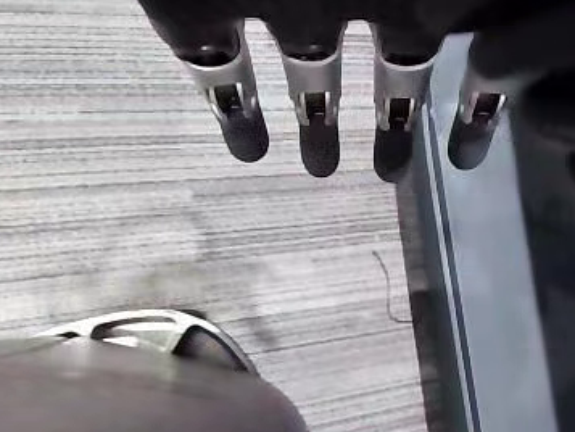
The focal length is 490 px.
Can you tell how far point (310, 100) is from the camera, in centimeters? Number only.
14.5
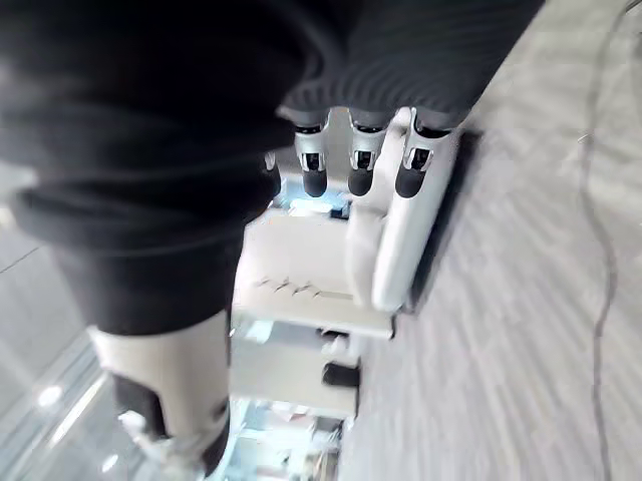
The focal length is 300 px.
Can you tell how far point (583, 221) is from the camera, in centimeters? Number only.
13.5
